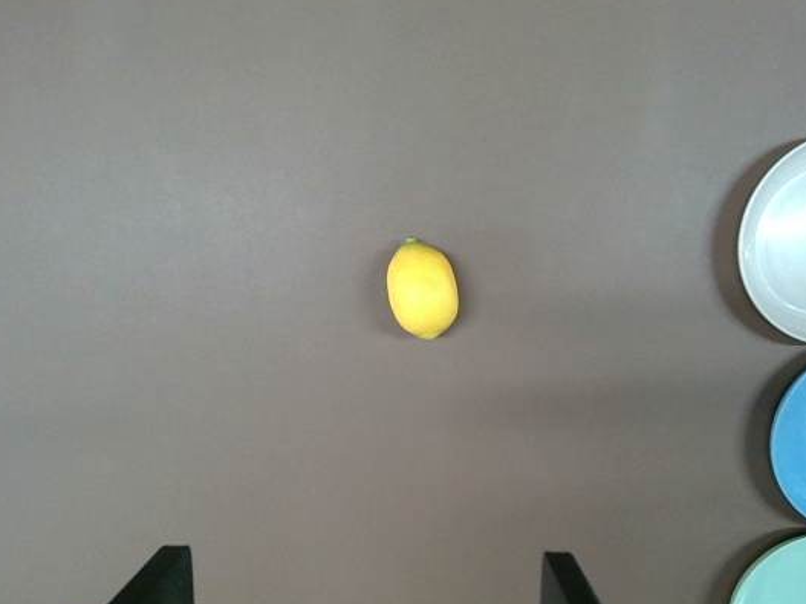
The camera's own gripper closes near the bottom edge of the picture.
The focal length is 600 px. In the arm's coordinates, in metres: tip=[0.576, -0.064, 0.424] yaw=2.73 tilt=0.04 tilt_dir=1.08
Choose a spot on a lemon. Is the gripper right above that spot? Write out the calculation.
Lemon: at (422, 289)
Going straight down, the gripper lands at: (396, 365)
Error right in the image ~ 0.025 m
Error up in the image ~ 0.074 m
Image right, in the arm's axes = (cos(yaw), sin(yaw)) = (cos(2.73), sin(2.73)) = (-0.916, 0.400)
Image up, in the arm's axes = (-sin(yaw), cos(yaw)) = (-0.400, -0.916)
Move = error right * image right + error up * image up = 0.025 * (-0.916, 0.400) + 0.074 * (-0.400, -0.916) = (-0.053, -0.058) m
Target = tip + move = (0.576, -0.064) + (-0.053, -0.058) = (0.523, -0.122) m
Length of the move = sqrt((-0.053)**2 + (-0.058)**2) = 0.079 m
Lined up (within 0.02 m)? 0.079 >= 0.02, so no
